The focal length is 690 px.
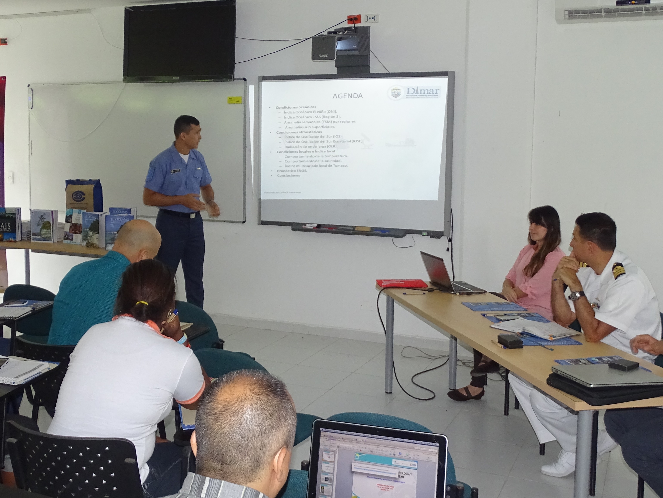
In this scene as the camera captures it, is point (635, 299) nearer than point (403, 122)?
Yes

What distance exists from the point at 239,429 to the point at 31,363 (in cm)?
153

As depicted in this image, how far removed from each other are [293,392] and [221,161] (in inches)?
96.5

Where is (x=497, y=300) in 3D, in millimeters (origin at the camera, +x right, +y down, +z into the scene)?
(937, 293, 3975)

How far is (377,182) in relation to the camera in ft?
18.2

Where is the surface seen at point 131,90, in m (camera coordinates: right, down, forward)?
(-1.86, -1.47, 6.30)

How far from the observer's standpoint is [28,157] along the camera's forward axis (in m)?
6.95

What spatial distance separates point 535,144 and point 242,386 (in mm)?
4216

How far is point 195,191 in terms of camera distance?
5634 millimetres

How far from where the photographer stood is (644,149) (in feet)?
15.9

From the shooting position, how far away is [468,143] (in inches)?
206

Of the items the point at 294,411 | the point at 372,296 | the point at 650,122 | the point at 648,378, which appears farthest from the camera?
the point at 372,296

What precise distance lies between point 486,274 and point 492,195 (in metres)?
0.59

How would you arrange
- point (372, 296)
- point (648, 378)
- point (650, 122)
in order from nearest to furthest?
point (648, 378), point (650, 122), point (372, 296)

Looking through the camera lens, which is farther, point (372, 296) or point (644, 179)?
point (372, 296)

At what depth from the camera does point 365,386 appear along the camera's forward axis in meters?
4.61

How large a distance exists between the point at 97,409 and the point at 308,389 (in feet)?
8.83

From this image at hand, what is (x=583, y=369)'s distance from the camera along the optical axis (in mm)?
2494

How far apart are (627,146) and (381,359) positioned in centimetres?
228

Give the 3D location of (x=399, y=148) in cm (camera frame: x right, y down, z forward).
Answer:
(53, -78, 544)

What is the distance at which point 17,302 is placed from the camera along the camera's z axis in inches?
141

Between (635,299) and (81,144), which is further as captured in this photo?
(81,144)

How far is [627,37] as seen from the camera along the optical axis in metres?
4.80
